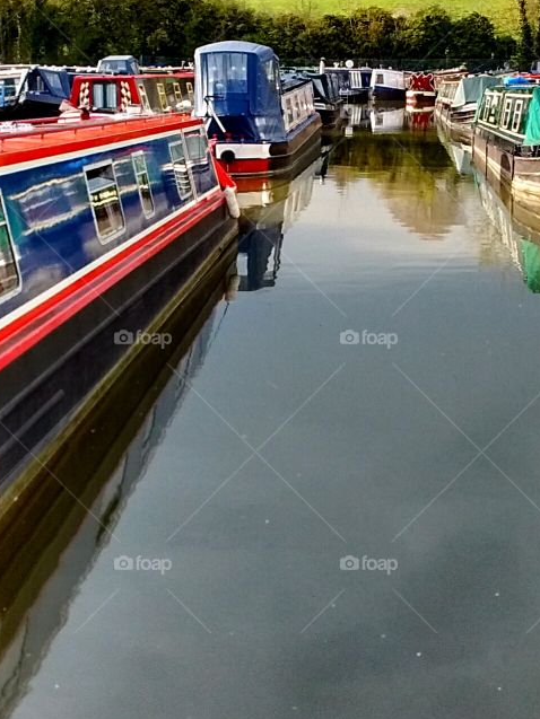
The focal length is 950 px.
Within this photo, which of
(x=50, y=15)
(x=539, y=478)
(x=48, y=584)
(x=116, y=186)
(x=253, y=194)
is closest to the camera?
(x=48, y=584)

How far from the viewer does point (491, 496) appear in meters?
5.71

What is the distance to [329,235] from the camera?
1405 centimetres

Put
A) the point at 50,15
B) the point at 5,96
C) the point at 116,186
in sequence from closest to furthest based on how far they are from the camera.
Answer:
1. the point at 116,186
2. the point at 5,96
3. the point at 50,15

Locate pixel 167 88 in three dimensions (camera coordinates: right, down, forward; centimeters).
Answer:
(-200, -530, 1842)

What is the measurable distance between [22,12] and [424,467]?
41032 millimetres

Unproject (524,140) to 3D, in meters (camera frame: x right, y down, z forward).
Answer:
(4.81, -4.14, 17.44)

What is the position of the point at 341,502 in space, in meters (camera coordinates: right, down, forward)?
(0.43, 0.84, 5.70)

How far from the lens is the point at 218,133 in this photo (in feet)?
59.1

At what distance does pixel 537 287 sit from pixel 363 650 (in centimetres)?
741

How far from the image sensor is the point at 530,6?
1739 inches

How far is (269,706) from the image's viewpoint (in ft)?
12.9

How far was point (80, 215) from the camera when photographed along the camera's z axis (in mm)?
7504

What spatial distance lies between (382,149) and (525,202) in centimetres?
1020

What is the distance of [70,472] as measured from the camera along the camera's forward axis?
6.14 metres

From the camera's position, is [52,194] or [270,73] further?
[270,73]

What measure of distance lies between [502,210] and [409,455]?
11.1 metres

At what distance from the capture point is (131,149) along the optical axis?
9317mm

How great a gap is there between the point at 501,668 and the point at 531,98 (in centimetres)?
1550

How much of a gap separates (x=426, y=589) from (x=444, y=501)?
3.23 ft

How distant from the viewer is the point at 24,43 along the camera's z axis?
42.5 m

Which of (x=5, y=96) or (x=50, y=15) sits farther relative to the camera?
(x=50, y=15)

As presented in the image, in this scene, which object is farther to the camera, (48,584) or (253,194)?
(253,194)
